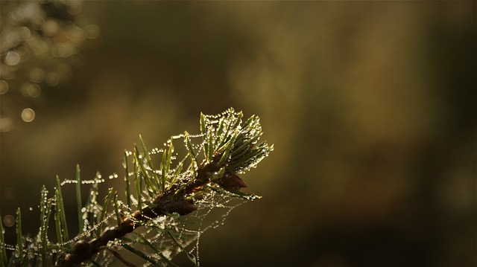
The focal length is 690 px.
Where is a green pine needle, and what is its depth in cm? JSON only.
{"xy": [79, 199], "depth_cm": 17.1}
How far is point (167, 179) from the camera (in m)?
0.17
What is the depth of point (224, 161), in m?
0.17
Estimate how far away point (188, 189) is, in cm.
16.9
